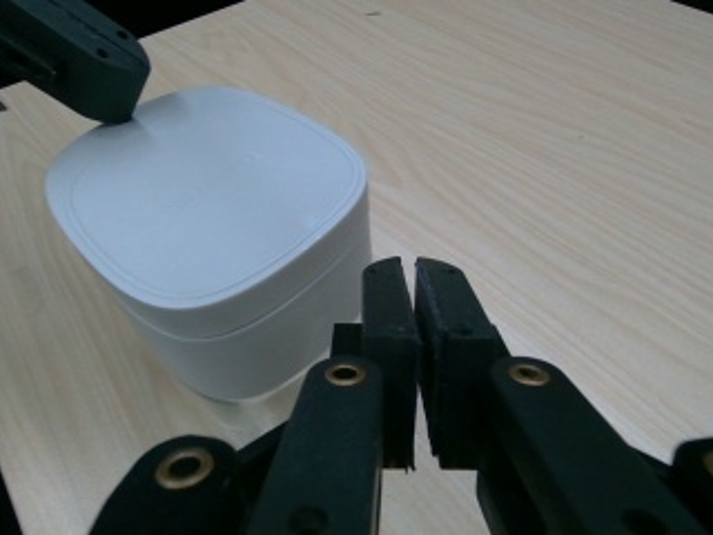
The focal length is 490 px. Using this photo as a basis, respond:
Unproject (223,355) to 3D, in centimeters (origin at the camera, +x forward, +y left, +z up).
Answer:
(12.3, 3.4, -2.2)

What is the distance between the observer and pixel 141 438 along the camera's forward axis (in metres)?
0.206

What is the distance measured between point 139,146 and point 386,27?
34.2 cm

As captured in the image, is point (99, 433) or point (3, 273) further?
point (3, 273)

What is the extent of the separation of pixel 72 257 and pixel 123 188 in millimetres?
169

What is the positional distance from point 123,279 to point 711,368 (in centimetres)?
24.0

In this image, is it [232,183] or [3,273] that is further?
[3,273]

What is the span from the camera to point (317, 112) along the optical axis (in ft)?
1.142

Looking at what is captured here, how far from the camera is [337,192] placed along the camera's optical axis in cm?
12.7

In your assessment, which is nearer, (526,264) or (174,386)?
(174,386)

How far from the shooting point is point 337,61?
0.391 m

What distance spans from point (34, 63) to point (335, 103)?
0.801 ft

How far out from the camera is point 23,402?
21.9 cm

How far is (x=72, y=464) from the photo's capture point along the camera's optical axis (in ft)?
0.659

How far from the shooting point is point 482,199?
28.6cm

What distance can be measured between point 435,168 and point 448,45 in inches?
6.15

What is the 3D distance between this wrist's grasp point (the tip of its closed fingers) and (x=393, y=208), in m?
0.177

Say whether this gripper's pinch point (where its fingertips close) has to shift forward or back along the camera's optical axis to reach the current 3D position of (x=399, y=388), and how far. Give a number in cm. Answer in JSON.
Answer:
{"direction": "back", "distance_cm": 3.7}

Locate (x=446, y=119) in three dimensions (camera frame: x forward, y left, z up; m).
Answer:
(0.337, -0.063, 0.104)

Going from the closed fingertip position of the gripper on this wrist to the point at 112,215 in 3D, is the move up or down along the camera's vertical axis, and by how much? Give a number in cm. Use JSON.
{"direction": "up", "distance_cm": 2.0}

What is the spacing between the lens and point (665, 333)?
0.225 m

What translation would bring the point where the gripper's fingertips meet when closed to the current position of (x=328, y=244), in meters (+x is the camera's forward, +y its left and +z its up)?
(0.010, 0.018, 0.012)

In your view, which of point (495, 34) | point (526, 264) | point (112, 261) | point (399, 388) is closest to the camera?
point (399, 388)

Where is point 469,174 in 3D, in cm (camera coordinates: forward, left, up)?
(30.0, -7.0, 5.8)

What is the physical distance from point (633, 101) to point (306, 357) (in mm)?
332

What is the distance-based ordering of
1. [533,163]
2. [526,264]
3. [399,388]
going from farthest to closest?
[533,163] → [526,264] → [399,388]

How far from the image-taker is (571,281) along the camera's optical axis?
9.70 inches
